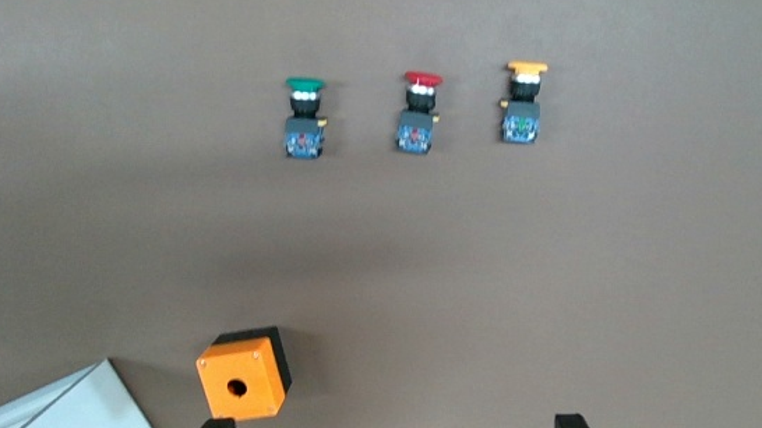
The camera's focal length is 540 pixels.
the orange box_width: 4 inches.
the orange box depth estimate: 22 inches.
